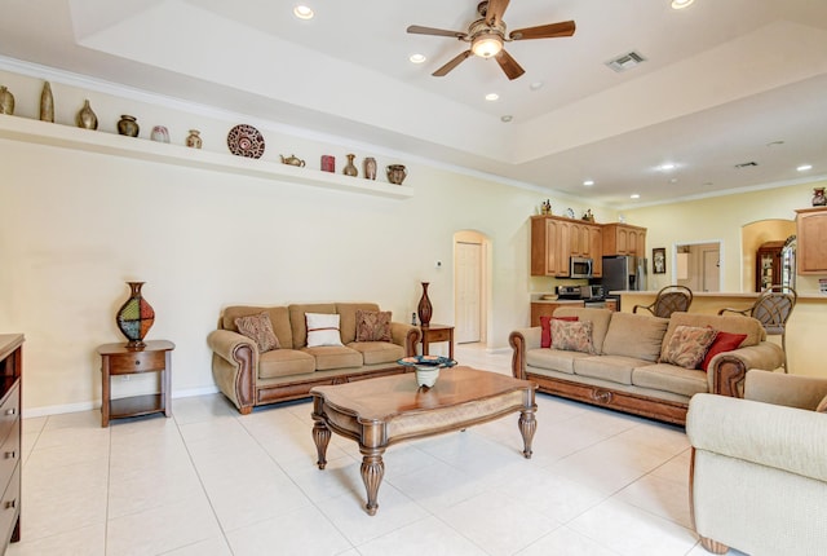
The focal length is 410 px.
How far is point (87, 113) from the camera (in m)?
3.695
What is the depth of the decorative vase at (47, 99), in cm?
354.9
